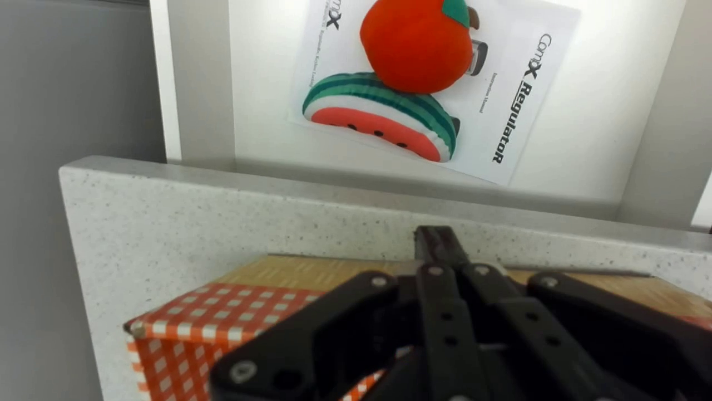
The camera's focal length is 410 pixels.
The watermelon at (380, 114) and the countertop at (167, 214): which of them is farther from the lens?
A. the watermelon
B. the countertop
A
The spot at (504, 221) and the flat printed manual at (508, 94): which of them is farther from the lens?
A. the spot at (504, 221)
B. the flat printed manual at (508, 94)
B
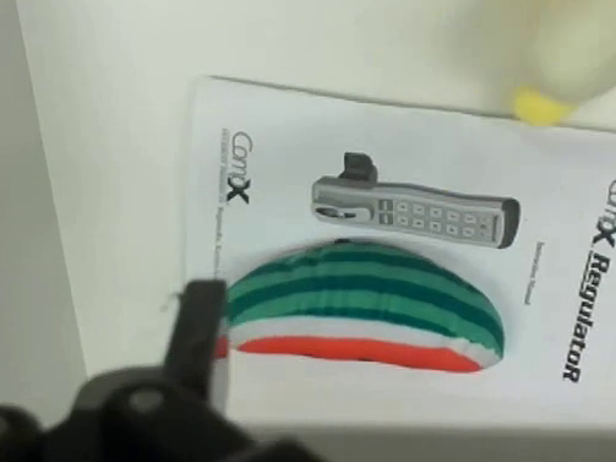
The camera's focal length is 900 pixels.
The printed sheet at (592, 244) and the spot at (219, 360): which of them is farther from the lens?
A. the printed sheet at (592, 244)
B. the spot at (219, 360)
A
